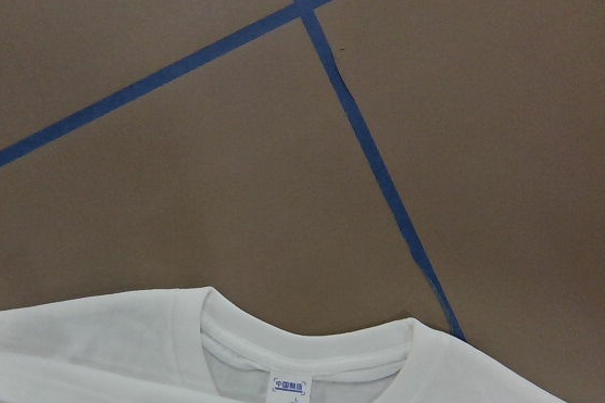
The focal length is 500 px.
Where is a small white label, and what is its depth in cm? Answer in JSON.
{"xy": [287, 388], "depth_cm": 35.6}
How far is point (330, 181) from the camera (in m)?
0.351
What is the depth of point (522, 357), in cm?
36.2
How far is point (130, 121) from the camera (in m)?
0.344
